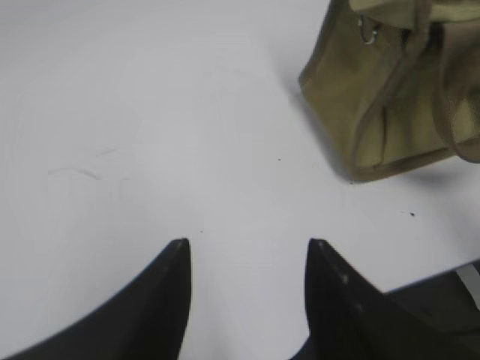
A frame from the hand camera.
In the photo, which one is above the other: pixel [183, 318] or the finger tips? the finger tips
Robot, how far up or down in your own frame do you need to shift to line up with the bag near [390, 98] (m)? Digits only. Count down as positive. -0.015
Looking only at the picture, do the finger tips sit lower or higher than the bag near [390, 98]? lower
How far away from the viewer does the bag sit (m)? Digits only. 0.330
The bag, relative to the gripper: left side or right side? right
